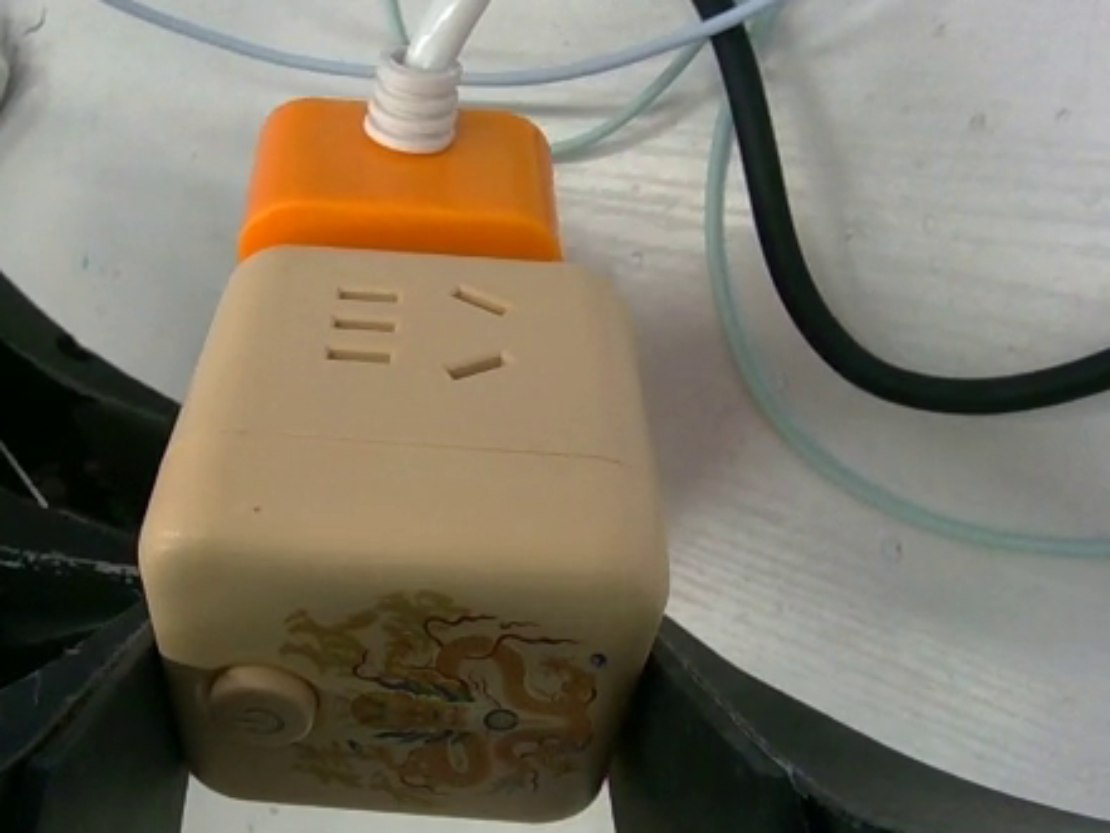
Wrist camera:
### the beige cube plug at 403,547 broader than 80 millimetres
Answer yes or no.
no

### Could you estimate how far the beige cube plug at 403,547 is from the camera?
100 millimetres

